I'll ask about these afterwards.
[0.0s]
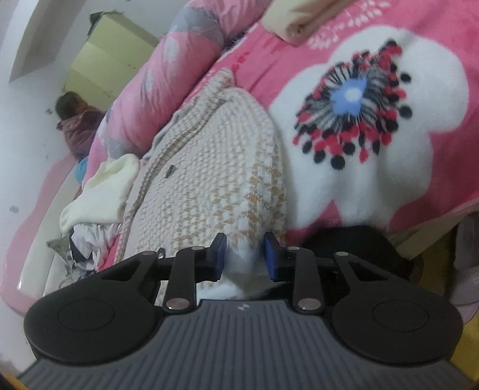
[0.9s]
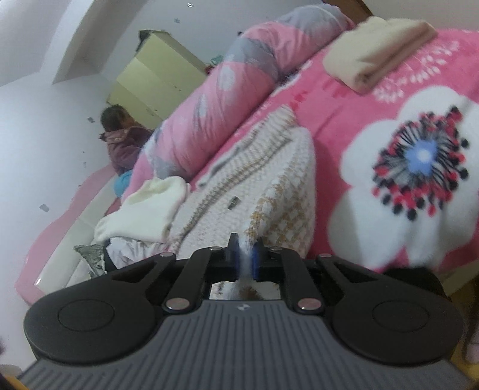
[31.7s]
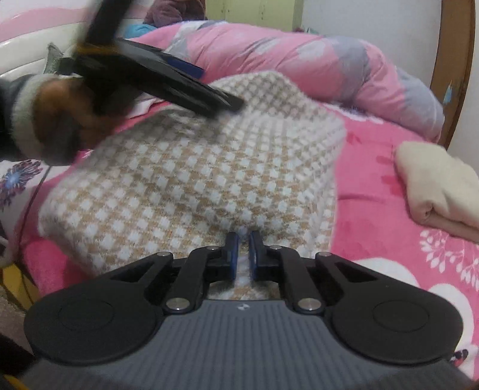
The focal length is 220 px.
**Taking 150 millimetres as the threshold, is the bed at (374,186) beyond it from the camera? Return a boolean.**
true

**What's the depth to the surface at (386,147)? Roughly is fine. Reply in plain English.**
I'd estimate 482 millimetres.

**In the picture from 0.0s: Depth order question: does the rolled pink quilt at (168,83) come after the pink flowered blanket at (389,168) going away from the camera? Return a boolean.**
true

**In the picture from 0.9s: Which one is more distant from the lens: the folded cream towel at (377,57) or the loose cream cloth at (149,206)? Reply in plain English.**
The loose cream cloth, I'd say.

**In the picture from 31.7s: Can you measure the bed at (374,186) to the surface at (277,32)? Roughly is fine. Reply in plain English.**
Straight line: 702 millimetres.

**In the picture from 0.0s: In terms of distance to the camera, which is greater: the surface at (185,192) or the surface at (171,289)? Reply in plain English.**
Probably the surface at (185,192).

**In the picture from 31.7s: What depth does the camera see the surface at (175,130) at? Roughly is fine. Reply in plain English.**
Approximately 175 millimetres.

